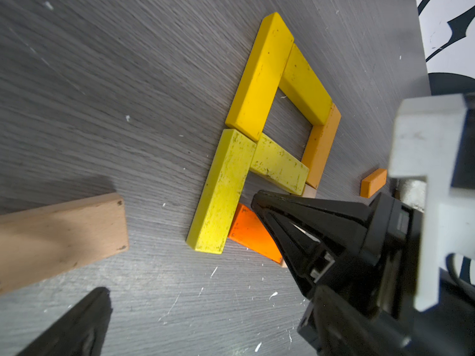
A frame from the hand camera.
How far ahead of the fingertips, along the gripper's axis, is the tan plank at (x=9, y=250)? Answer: 0.6 centimeters from the fingertips.
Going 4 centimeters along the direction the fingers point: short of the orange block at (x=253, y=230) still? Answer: yes
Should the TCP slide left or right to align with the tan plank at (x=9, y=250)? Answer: The tan plank at (x=9, y=250)? left.
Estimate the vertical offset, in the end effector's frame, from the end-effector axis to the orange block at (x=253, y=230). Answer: The gripper should go 3.4 centimeters down.
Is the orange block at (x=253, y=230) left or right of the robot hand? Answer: That's right.
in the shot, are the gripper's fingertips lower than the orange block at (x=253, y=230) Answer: Yes.
